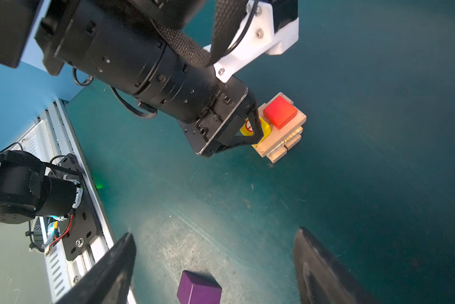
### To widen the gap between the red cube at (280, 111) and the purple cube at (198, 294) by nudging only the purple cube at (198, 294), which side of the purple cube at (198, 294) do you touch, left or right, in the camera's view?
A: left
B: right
B

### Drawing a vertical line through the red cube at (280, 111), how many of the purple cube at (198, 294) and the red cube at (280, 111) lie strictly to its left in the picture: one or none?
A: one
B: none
A

